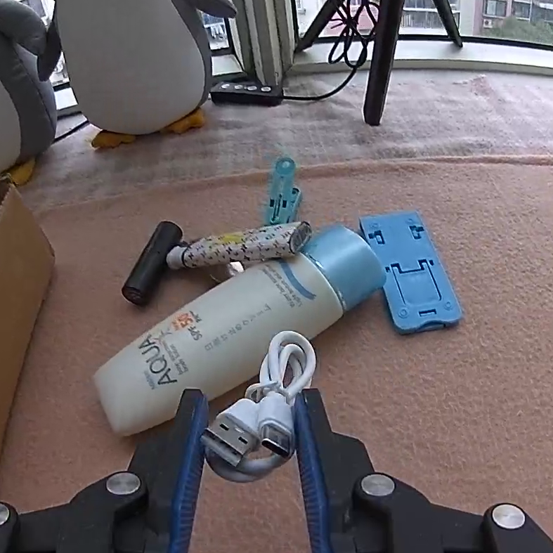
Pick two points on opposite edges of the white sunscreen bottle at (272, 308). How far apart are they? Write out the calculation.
Actual span ≈ 14.3 cm
Edges: (103, 407), (372, 251)
Span in the image = sqrt((372 - 103)^2 + (407 - 251)^2) = 311 px
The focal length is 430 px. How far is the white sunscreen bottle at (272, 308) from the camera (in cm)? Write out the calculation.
Distance = focal length * actual span / span in the image = 430 * 14.3 / 311 = 19.8 cm
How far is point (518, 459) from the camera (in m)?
0.150
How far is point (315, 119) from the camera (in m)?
0.340
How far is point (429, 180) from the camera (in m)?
0.269
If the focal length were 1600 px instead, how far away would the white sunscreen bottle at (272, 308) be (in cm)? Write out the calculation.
Distance = focal length * actual span / span in the image = 1600 * 14.3 / 311 = 73.6 cm
